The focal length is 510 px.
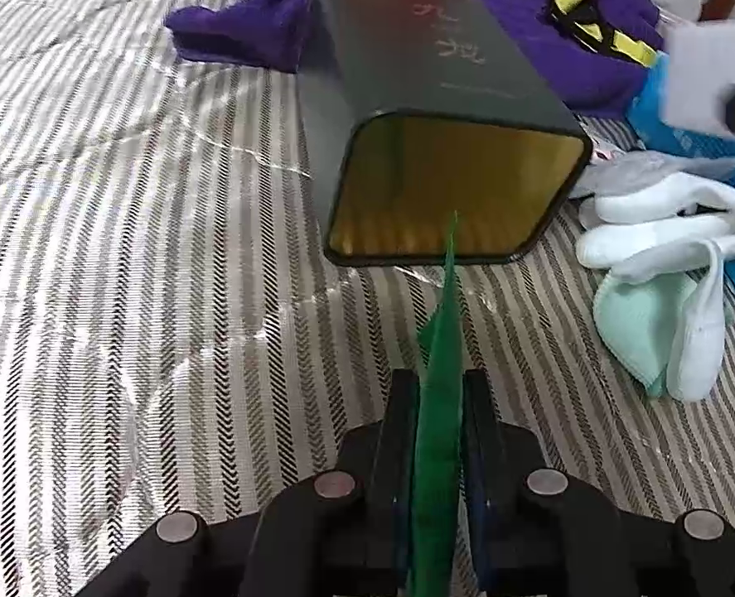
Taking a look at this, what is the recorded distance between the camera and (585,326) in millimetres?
180

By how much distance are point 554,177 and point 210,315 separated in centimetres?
11.6

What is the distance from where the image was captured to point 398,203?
152mm

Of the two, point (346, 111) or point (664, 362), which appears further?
point (664, 362)

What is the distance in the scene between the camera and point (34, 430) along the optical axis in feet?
0.377

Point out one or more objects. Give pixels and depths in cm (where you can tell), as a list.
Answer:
- bed [29,219]: 15.1 cm
- thin green packet [439,368]

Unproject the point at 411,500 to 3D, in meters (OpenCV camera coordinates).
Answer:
(0.007, 0.035, 0.084)

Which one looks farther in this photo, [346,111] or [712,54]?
[712,54]

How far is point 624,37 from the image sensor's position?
0.353 meters

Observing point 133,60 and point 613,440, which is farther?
point 133,60

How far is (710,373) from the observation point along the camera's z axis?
0.139 metres

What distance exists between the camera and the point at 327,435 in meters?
0.136

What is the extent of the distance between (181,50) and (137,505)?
20.9 centimetres

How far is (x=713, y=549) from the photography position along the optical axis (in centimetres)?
5.5

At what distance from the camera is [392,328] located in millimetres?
161

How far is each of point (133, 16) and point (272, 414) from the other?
0.804 feet

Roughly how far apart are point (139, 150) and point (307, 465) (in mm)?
136

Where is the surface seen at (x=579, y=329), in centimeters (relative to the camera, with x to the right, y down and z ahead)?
(7.9, 1.2, 17.8)
